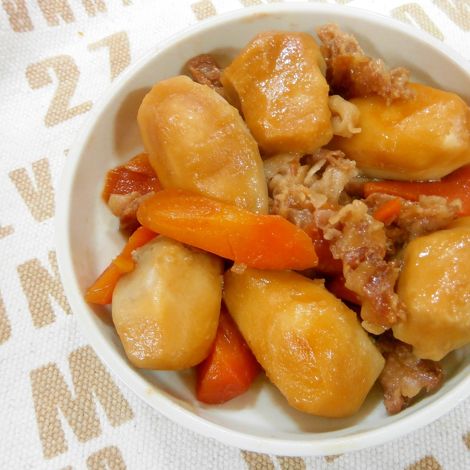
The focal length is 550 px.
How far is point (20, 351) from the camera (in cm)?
21.0
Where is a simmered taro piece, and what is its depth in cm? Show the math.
Position in the image: (304, 339)
Edges: (230, 270), (363, 400)
Size in pixels = √((363 − 230)² + (400 − 270)²) = 186 px
Actual size ≈ 5.6 cm
Depth = focal length × actual size ÷ size in pixels = 550 × 5.6 ÷ 186 = 16.6 cm
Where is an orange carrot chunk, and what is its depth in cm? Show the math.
Position in the image: (228, 231)
Edges: (140, 204), (316, 257)
Size in pixels = √((316 − 140)² + (257 − 204)²) = 184 px
Actual size ≈ 5.7 cm
Depth = focal length × actual size ÷ size in pixels = 550 × 5.7 ÷ 184 = 17.0 cm
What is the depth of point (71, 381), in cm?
20.7
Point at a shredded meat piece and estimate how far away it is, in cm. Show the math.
Position in the image: (364, 262)
Edges: (342, 208), (390, 326)
Size in pixels = √((390 − 342)² + (326 − 208)²) = 127 px
Actual size ≈ 3.9 cm
Depth = focal length × actual size ÷ size in pixels = 550 × 3.9 ÷ 127 = 16.9 cm
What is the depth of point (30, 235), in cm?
22.7
